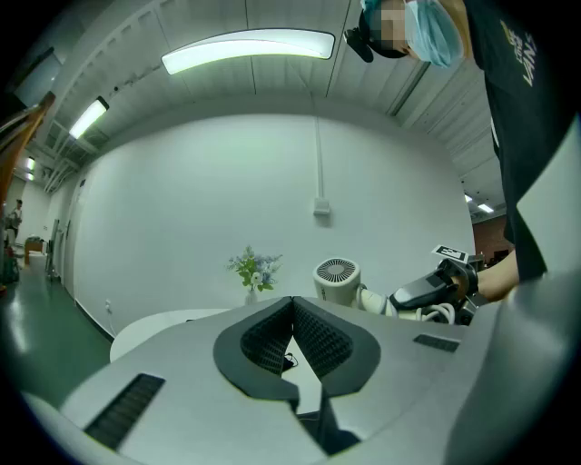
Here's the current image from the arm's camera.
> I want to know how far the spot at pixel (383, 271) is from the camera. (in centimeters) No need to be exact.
75 cm
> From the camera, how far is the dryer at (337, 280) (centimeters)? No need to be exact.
19 cm
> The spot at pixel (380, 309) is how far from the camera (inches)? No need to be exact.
6 in
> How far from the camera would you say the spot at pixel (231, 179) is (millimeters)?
827 mm
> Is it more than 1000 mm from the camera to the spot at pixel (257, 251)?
No
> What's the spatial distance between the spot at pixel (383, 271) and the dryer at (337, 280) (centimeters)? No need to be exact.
78 cm
